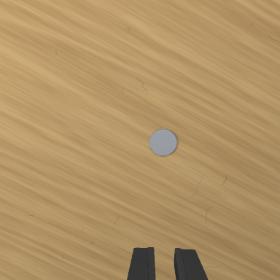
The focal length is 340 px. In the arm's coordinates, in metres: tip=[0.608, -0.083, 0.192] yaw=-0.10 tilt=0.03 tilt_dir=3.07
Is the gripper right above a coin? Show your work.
Coin: pixel (162, 142)
Spot straight below the gripper: (157, 136)
Offset right in the image ≈ 0.004 m
Offset up in the image ≈ -0.005 m
Image right, in the arm's axes = (cos(yaw), sin(yaw)) = (cos(-0.10), sin(-0.10)) = (0.995, -0.100)
Image up, in the arm's axes = (-sin(yaw), cos(yaw)) = (0.100, 0.995)
Move = offset right × image right + offset up × image up = 0.004 × (0.995, -0.100) + (-0.005) × (0.100, 0.995) = (0.003, -0.005) m
New position = tip + move = (0.608, -0.083) + (0.003, -0.005) = (0.611, -0.088) m
Distance to move = √(0.003² + (-0.005)²) = 0.006 m
Lined up (within 0.02 m)? 0.006 < 0.02, so yes
